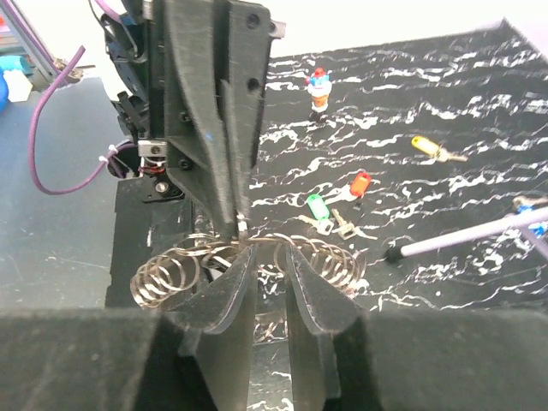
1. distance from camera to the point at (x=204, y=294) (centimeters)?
I'd say 9.1 cm.
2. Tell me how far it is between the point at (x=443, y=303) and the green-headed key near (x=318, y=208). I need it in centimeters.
Straight line: 21.1 cm.
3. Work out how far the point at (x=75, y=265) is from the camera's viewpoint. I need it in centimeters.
48.6 cm, roughly.
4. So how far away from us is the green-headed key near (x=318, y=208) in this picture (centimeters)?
Approximately 51.3 cm.
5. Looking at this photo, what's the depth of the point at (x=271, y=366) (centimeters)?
It's 39.9 cm away.
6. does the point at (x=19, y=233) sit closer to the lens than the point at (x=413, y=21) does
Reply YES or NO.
YES
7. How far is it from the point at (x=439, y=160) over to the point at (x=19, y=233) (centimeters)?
Estimated: 68.8 cm.
